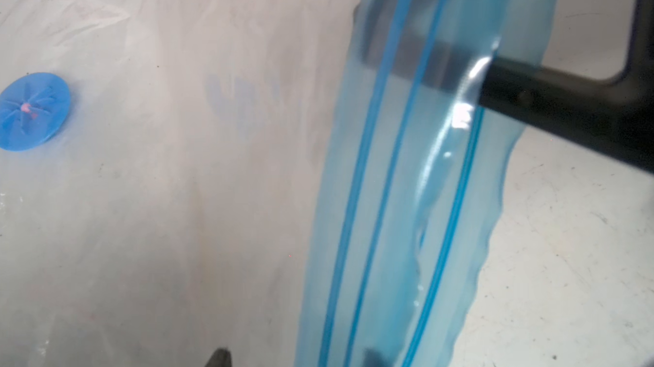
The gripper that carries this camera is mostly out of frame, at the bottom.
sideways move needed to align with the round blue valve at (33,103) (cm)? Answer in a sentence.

Measured sideways from the fingers, the position of the round blue valve at (33,103) is 17.5 cm left.

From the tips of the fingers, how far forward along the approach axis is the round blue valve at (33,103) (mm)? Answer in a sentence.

Depth-wise, along the approach, the round blue valve at (33,103) lies in front of the fingers by 157 mm.

